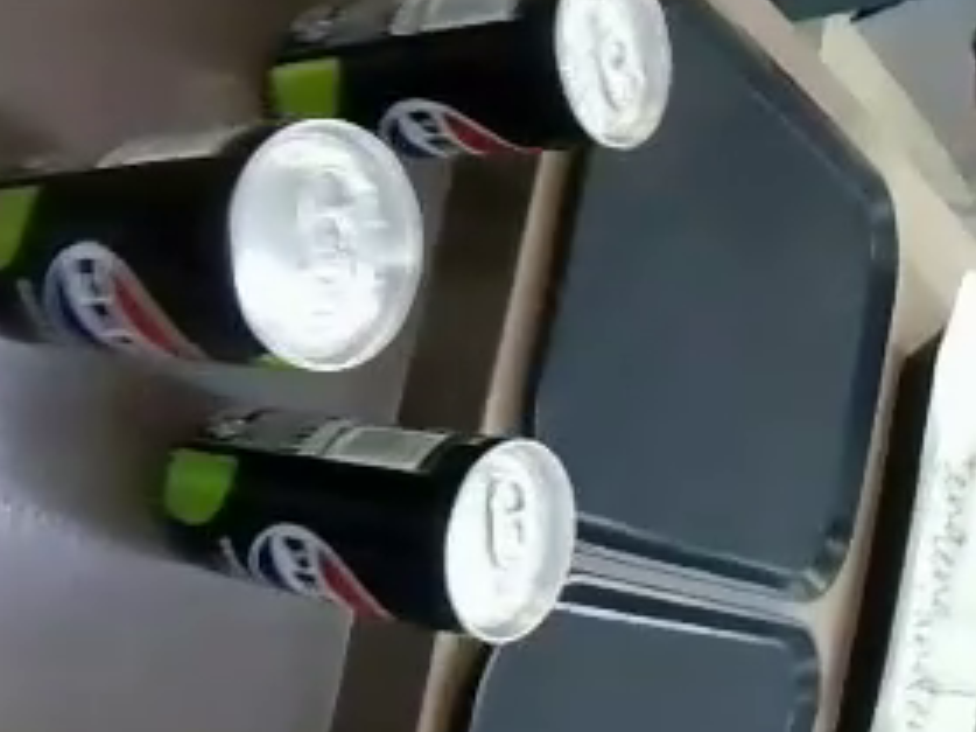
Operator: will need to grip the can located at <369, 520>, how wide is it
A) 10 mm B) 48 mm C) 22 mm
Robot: B) 48 mm
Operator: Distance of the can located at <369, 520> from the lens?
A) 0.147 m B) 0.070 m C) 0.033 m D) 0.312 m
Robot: D) 0.312 m
